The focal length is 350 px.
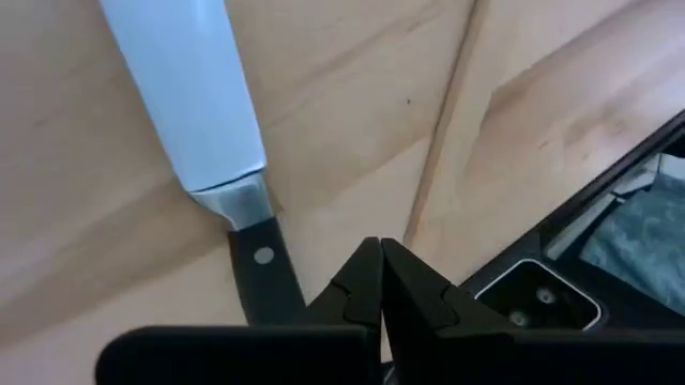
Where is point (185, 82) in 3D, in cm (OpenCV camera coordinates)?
(-4.0, -2.8, 8.7)

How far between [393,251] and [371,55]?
0.066m

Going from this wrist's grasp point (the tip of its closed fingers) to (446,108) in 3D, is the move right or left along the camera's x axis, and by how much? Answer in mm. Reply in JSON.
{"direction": "right", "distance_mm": 30}

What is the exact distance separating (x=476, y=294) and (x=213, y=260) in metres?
0.134

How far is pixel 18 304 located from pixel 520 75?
0.196 metres

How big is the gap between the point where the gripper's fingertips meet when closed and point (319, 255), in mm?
38

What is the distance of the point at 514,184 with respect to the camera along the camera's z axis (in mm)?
178

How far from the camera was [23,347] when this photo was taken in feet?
0.343

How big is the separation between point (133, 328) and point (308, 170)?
0.268ft

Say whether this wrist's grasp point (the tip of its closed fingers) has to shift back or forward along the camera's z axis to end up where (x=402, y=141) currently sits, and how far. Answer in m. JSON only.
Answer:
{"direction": "forward", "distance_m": 0.026}

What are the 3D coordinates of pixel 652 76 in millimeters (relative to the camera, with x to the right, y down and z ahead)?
(174, -68, 194)

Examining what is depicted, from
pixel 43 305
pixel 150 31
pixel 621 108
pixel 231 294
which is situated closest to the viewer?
pixel 150 31

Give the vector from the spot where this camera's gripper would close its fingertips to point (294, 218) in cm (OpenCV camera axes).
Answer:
(-2.9, -1.1, 1.9)

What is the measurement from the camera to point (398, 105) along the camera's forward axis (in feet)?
0.420

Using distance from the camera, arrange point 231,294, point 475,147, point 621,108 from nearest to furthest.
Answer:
point 231,294 < point 475,147 < point 621,108

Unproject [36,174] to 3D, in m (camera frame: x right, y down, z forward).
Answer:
(-0.080, -0.005, 0.088)

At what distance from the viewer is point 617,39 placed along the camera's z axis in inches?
6.61

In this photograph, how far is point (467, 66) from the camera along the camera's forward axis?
5.14 inches

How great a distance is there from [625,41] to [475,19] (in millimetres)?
104

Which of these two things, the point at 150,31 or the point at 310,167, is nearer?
the point at 150,31

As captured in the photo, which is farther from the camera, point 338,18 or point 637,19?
point 637,19

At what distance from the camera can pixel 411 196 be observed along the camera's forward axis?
150 millimetres

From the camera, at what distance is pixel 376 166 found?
13.5 centimetres

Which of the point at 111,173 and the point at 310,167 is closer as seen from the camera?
the point at 111,173

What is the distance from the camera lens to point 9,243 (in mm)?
92

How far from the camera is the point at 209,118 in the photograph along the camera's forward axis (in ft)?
0.303

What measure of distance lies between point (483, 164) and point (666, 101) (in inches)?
5.93
